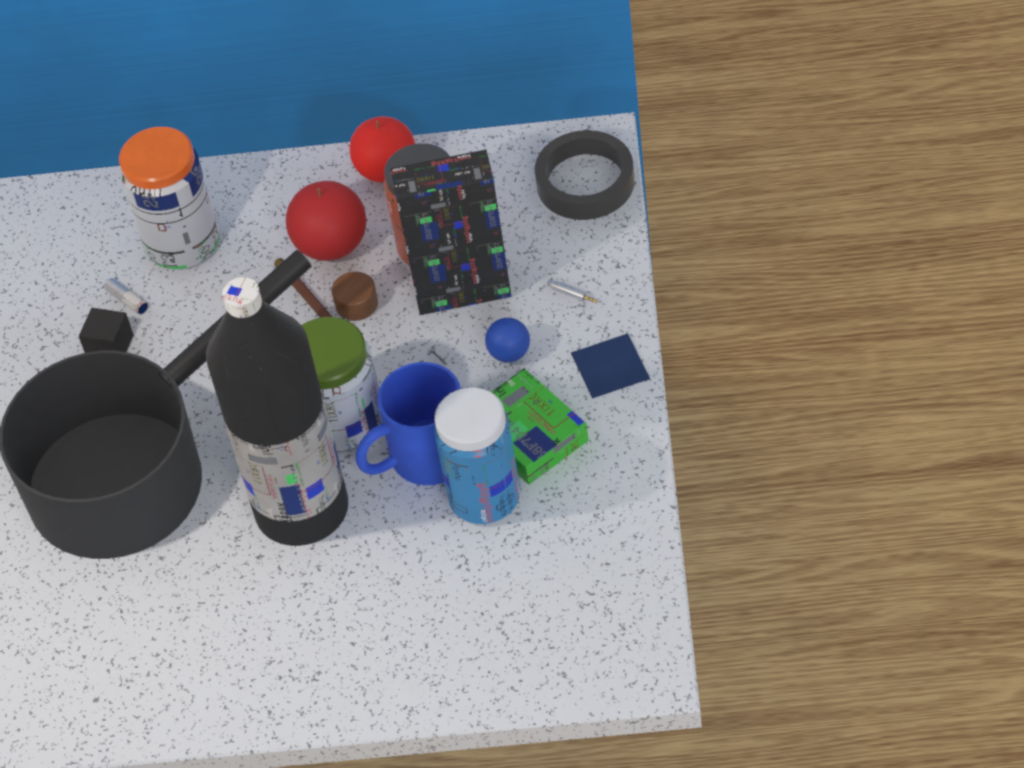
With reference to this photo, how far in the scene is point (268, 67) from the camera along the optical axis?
2.97 m

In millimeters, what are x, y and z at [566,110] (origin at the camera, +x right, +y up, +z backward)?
(64, 321, -3052)

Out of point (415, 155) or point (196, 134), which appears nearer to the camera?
point (415, 155)

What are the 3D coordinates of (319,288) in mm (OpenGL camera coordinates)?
(-188, 93, -2540)

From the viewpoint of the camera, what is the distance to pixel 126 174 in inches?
97.52

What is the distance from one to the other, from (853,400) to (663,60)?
0.68 meters

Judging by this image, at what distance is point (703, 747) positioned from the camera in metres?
3.09

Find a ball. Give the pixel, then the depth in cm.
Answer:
[507, 340], 242.9 cm

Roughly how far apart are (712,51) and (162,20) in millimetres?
1120

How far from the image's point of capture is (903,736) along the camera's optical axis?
307.7 centimetres

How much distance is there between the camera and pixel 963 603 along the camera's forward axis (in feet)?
10.43

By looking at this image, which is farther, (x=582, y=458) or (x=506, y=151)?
(x=506, y=151)

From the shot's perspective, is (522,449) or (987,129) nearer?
(522,449)

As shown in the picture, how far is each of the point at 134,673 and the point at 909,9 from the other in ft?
6.36

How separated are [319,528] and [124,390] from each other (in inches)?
9.60

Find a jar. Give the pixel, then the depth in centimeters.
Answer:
[477, 455], 226.4 centimeters

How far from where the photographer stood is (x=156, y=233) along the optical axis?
2.52 m

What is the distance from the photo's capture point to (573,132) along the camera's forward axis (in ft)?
8.53

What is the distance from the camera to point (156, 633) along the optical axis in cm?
231.4
